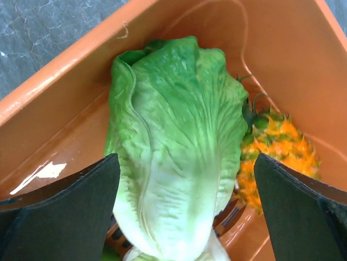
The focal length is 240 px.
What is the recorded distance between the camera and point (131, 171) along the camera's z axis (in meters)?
0.161

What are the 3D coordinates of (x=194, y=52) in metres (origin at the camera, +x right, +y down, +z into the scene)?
(0.016, -0.057, 0.170)

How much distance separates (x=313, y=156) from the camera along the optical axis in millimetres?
219

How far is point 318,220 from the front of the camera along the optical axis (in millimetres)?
73

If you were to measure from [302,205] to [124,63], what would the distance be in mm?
120

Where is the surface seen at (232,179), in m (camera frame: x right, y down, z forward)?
(0.050, 0.041, 0.195)

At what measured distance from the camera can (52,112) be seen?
0.152 metres

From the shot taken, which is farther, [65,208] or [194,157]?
[194,157]

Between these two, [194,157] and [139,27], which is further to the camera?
[194,157]

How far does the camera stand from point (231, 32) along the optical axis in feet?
0.722

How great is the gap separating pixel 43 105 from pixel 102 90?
0.085 m

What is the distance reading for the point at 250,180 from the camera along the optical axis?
22.2cm

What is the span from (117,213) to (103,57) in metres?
0.112

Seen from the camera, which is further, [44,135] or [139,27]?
[44,135]

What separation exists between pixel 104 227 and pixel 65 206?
0.045 meters

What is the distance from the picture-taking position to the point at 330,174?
0.806ft

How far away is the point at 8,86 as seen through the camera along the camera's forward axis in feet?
0.828
